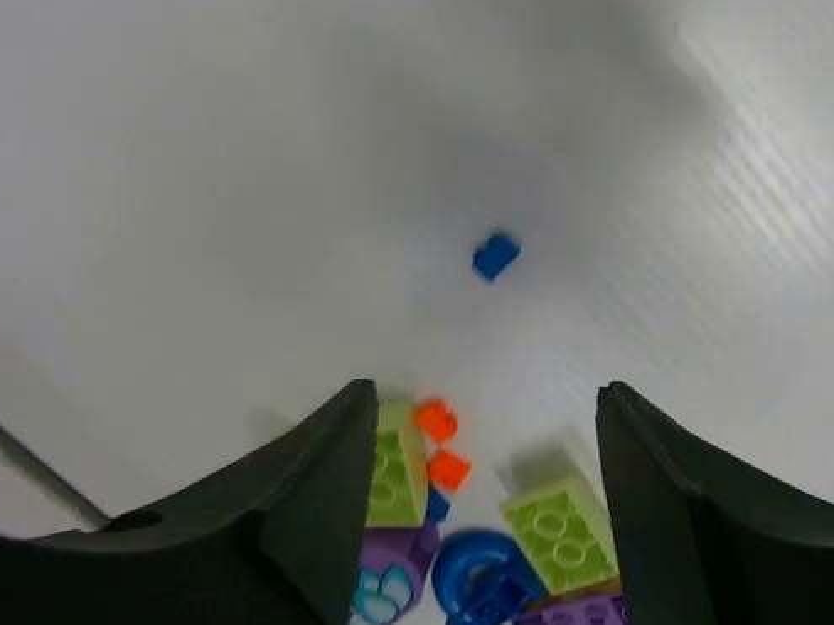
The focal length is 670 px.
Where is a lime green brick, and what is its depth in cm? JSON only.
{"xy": [558, 523], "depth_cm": 26.6}
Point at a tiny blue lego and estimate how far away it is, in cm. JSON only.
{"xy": [497, 250], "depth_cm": 24.1}
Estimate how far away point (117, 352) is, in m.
0.291
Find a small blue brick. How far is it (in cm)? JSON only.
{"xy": [438, 506], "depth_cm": 28.9}
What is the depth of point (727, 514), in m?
0.075
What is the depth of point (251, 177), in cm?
25.1
